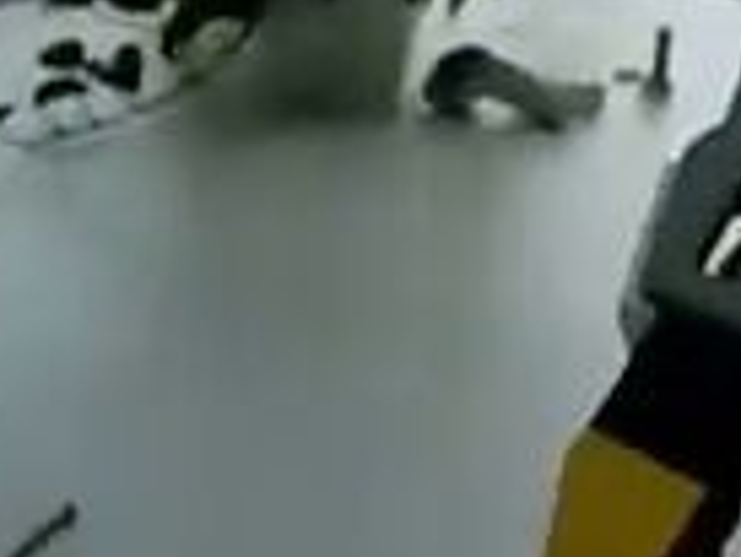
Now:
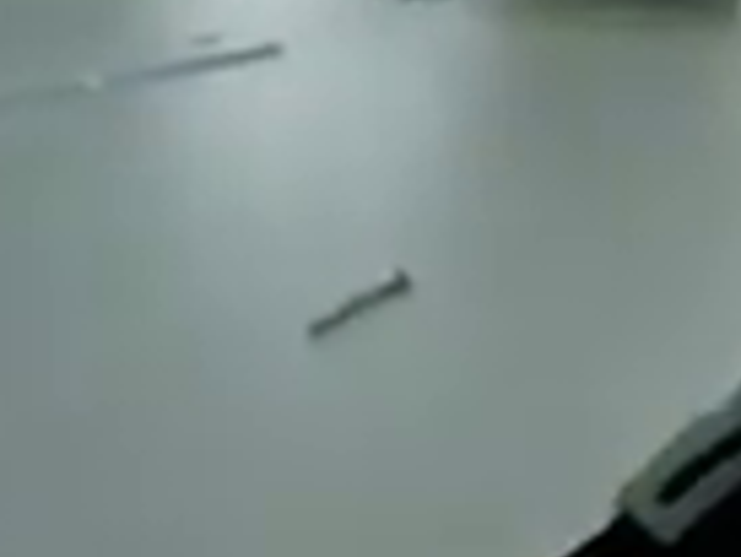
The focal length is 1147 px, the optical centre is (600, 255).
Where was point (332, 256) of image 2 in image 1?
[8, 488]
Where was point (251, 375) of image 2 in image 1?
out of view
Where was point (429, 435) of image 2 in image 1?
out of view
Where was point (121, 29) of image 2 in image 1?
out of view
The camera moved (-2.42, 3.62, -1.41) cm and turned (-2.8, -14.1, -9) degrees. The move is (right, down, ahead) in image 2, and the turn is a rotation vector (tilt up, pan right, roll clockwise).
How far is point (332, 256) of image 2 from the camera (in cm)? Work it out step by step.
Same point in image 1: (8, 488)
Lens distortion: too large to triangulate
Depth ≈ 41.8 cm
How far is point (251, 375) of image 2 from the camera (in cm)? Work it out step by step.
Same point in image 1: out of view, so can't triangulate
Depth ≈ 33.9 cm
